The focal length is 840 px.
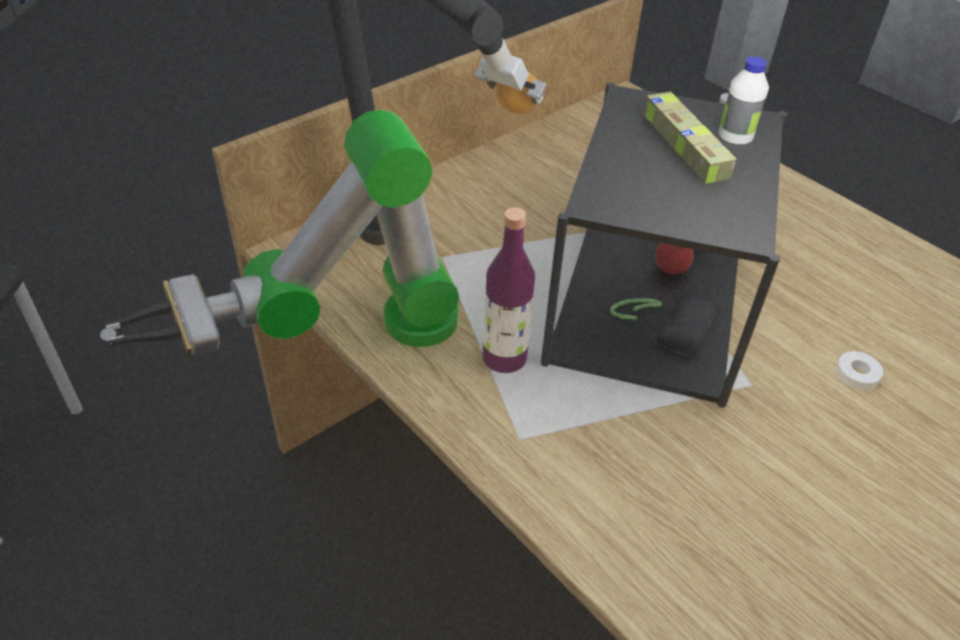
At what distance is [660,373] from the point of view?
1385 mm

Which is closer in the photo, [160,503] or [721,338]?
[721,338]

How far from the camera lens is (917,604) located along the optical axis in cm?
112.4

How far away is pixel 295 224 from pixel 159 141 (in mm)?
1613

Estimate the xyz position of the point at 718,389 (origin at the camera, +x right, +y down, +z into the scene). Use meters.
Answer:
(0.387, 0.113, 1.363)

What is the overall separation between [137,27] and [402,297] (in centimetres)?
288.9

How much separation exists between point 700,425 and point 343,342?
1.988 feet

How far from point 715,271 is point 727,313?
0.11 meters

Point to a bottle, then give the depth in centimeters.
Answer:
(508, 300), 127.7 centimeters

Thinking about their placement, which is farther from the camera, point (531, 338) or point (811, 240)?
point (811, 240)

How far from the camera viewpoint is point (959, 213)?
282.8cm

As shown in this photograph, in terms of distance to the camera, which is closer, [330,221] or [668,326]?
[330,221]

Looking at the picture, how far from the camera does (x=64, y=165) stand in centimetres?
286.9

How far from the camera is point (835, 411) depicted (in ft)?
4.46

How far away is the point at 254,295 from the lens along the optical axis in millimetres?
1284

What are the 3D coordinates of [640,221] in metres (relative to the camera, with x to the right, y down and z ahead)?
(0.227, -0.139, 1.190)

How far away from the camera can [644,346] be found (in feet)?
4.68

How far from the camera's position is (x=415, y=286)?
134.8 cm
